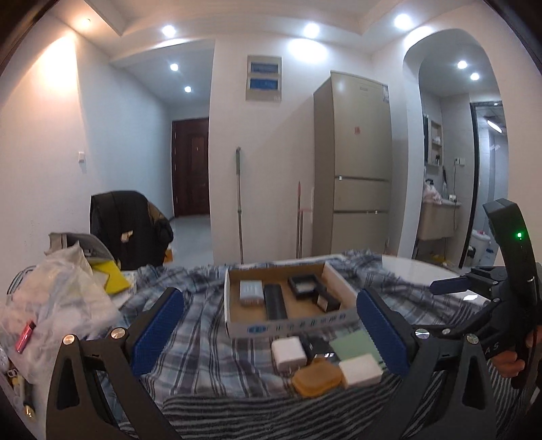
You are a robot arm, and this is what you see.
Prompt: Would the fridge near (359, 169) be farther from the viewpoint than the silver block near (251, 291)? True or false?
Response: true

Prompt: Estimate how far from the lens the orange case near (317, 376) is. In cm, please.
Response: 20.2cm

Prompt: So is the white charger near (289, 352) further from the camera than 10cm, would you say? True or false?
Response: true

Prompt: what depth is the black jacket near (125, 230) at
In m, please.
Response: 1.216m

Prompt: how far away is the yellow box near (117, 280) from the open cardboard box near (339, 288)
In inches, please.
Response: 20.0in

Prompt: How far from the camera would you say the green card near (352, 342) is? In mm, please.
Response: 274mm

